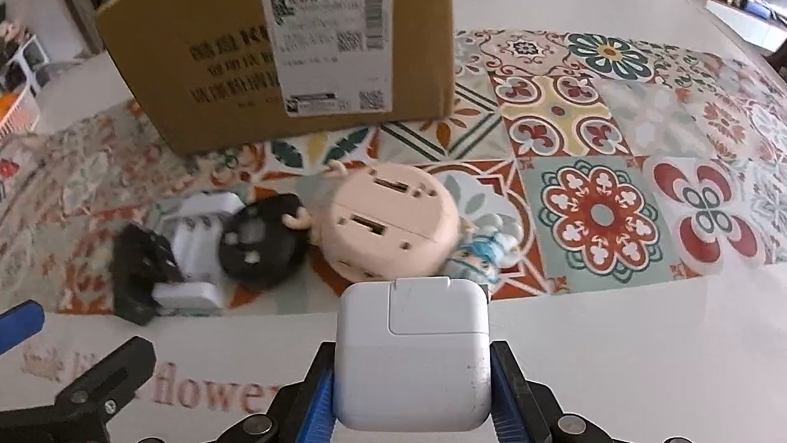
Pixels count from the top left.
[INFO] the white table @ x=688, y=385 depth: 15.7 cm
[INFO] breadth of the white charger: 4.2 cm
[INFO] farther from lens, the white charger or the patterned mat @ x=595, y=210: the patterned mat
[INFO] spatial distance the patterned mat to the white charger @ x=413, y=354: 17.1 cm
